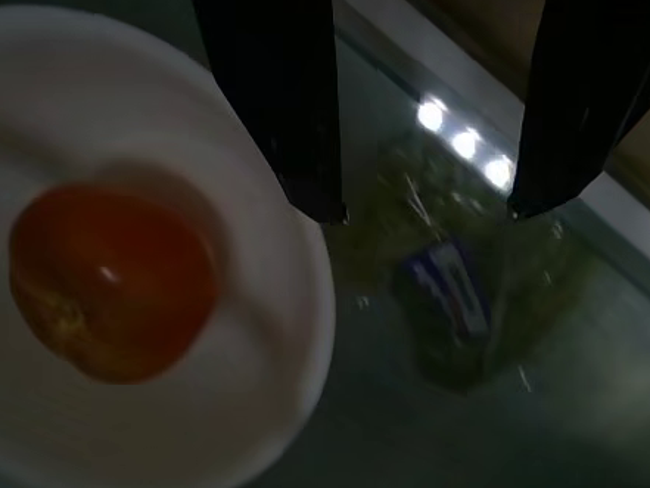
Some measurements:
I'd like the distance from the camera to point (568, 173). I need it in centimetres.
Its depth is about 8 centimetres.
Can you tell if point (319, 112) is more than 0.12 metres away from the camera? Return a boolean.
False
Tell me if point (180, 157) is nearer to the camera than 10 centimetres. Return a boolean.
False
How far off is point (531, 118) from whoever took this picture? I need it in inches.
3 inches, roughly.
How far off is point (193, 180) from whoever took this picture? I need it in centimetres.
Roughly 20 centimetres from the viewpoint.
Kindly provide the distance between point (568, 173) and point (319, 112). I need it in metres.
I get 0.04 metres.
